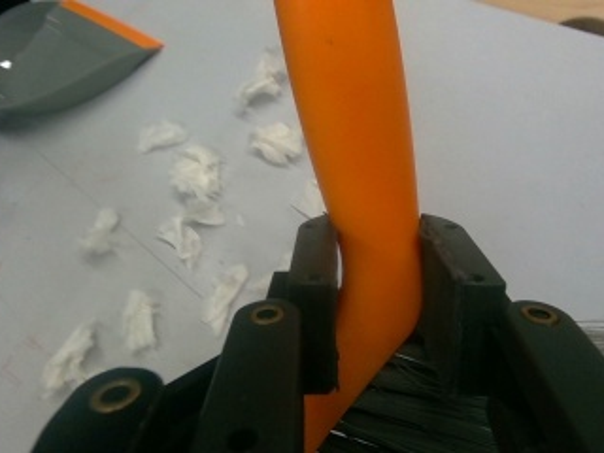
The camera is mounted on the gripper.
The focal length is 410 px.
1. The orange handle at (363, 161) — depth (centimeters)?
8.7 cm
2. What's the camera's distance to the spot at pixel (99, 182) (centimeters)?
33.9 cm
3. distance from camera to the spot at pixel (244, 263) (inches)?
10.4 in
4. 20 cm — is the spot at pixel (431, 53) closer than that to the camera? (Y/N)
N
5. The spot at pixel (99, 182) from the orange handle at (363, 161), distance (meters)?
0.306 m
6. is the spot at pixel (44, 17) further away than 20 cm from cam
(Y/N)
Y
